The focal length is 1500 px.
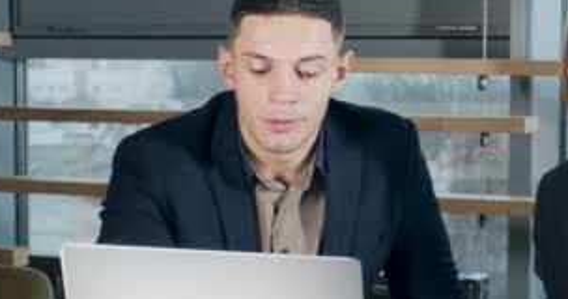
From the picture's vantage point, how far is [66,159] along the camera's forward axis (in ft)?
13.6

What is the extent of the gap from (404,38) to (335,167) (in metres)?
1.30

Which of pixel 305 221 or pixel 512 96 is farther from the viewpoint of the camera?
pixel 512 96

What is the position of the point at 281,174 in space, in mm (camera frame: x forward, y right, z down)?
(2454, -4, 41)

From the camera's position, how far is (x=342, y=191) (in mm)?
2444

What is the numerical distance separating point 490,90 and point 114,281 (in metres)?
2.16

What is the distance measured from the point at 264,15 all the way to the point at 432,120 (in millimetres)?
1062

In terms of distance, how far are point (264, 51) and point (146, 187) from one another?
0.30 meters

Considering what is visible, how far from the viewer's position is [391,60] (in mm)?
3383

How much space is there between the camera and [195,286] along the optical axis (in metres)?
1.58

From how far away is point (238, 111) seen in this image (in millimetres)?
2473

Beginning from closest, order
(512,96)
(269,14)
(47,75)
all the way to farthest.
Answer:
(269,14), (512,96), (47,75)

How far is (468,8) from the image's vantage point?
11.9 ft

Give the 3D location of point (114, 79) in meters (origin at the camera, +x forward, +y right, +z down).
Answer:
(4.09, -0.45, -0.19)

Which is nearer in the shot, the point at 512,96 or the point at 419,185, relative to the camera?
the point at 419,185

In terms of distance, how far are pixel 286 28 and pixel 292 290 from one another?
858 mm

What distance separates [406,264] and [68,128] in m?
1.84

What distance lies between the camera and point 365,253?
2.45 m

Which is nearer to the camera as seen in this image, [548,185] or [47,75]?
[548,185]

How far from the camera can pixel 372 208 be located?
2459mm

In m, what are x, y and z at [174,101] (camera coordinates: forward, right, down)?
(4.02, -0.29, -0.13)

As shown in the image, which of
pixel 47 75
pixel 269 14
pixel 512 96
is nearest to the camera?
pixel 269 14

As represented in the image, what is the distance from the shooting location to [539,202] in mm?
2430
